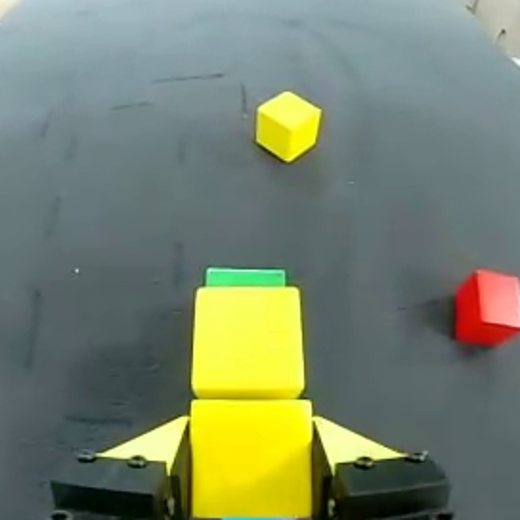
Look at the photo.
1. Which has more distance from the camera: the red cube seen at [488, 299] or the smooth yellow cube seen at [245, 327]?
red cube
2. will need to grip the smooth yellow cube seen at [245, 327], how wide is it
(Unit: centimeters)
2.9
